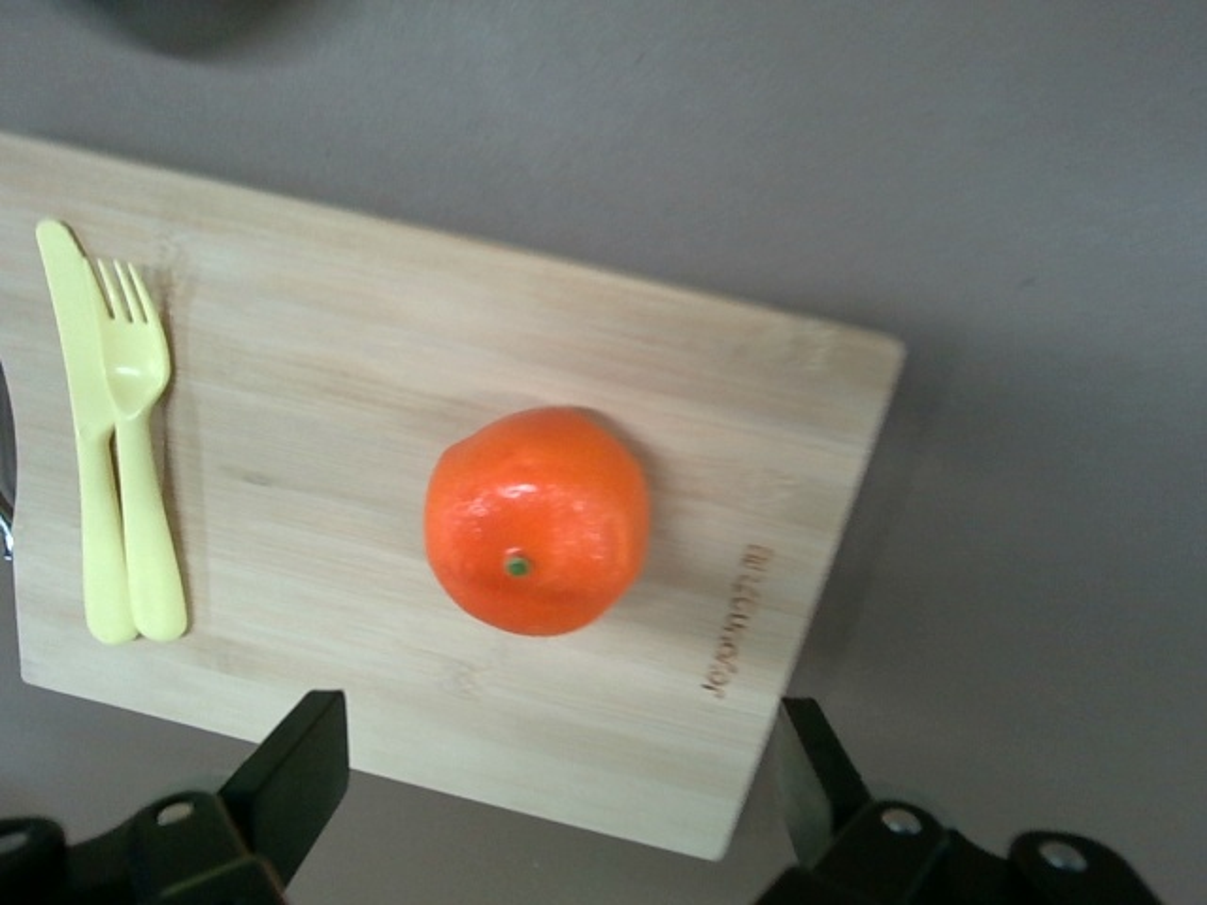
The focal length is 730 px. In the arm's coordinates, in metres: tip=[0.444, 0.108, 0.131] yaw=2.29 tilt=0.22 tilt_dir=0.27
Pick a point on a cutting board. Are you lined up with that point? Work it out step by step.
Cutting board: pixel (378, 396)
Where the gripper would land: (598, 591)
Gap right in the image ≈ -0.086 m
Gap up in the image ≈ 0.053 m
Image right, in the arm's axes = (cos(yaw), sin(yaw)) = (cos(2.29), sin(2.29)) = (-0.659, 0.752)
Image up, in the arm's axes = (-sin(yaw), cos(yaw)) = (-0.752, -0.659)
Move = gap right × image right + gap up × image up = -0.086 × (-0.659, 0.752) + 0.053 × (-0.752, -0.659) = (0.017, -0.100) m
Goal = tip + move = (0.444, 0.108) + (0.017, -0.100) = (0.461, 0.008) m
Distance to move = √(0.017² + (-0.100)²) = 0.101 m
Lined up (within 0.02 m)? 0.101 ≥ 0.02, so no
